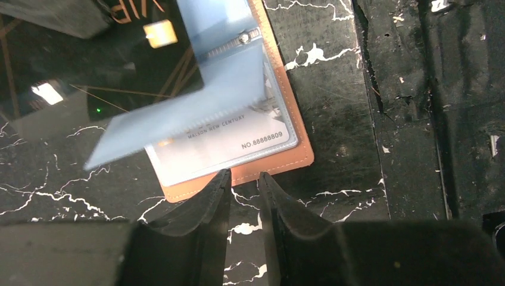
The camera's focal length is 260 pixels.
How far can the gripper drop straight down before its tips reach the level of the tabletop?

0.016 m

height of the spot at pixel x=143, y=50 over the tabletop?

0.055 m

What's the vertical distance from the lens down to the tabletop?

0.153 m

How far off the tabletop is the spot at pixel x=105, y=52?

0.061 m

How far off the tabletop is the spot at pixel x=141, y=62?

0.055 m

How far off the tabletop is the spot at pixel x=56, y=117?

0.065 m

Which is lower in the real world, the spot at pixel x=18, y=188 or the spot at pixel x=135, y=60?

the spot at pixel x=18, y=188

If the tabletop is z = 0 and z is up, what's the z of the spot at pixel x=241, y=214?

0.000 m

